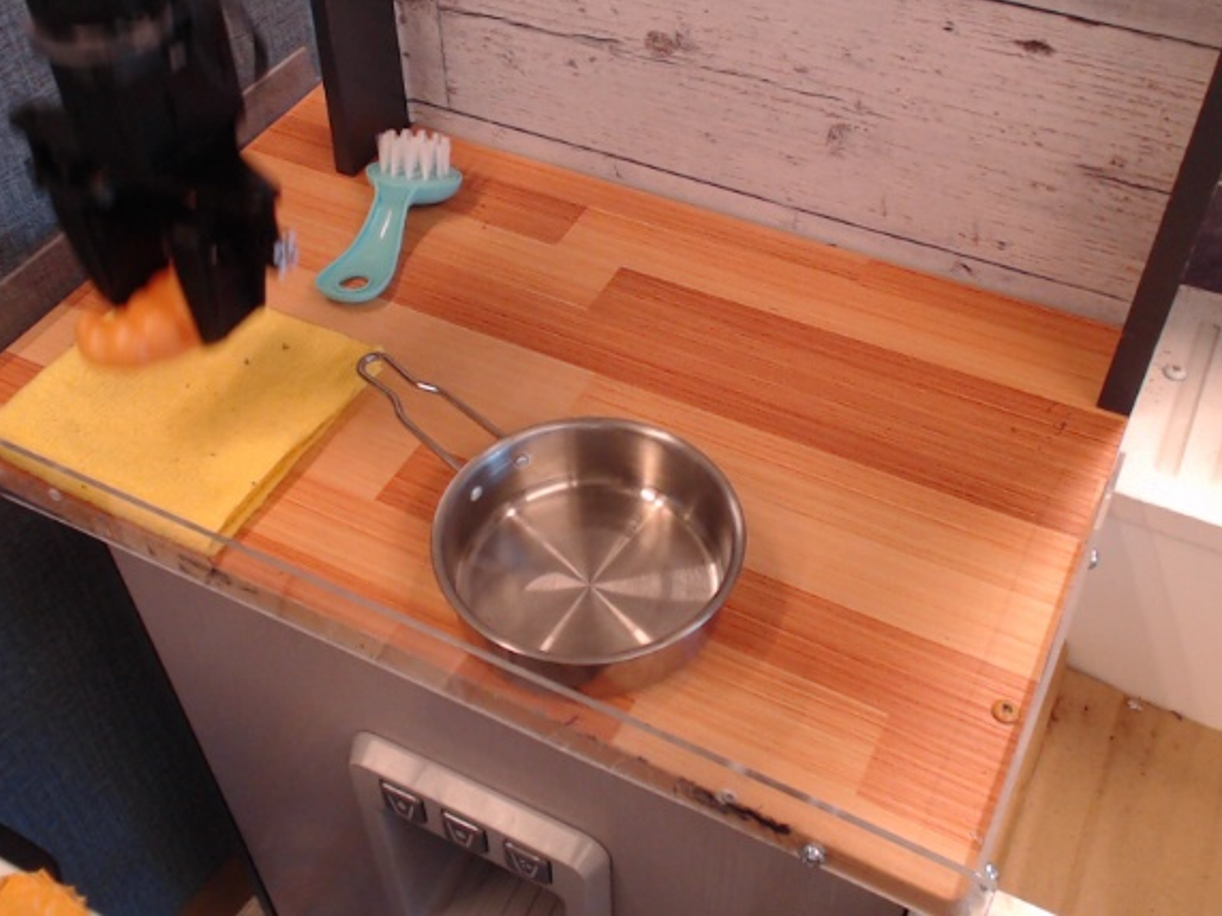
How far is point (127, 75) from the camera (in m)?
0.370
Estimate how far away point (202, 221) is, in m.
0.398
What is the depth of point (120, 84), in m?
0.370
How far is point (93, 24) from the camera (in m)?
0.361
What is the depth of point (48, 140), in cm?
40.7
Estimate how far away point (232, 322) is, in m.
0.434
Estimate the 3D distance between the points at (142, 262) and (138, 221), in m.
0.031
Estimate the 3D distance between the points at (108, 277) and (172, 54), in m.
0.088
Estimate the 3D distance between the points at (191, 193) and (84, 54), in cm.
4.9
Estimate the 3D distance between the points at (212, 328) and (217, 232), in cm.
3.7
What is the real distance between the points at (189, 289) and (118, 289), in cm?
4.4
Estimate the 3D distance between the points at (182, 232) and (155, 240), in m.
0.059
